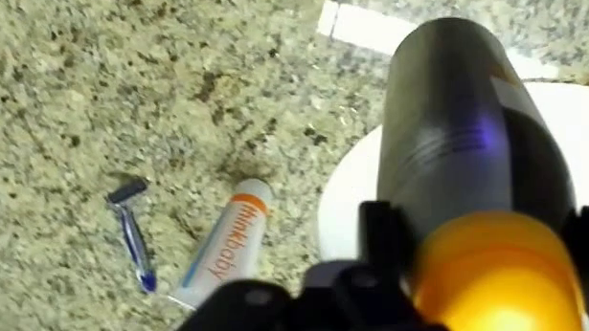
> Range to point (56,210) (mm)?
681 mm
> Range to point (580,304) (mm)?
141 mm
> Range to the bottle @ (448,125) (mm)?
183 mm
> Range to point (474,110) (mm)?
185 mm
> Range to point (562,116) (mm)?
549 mm
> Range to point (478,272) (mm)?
137 mm
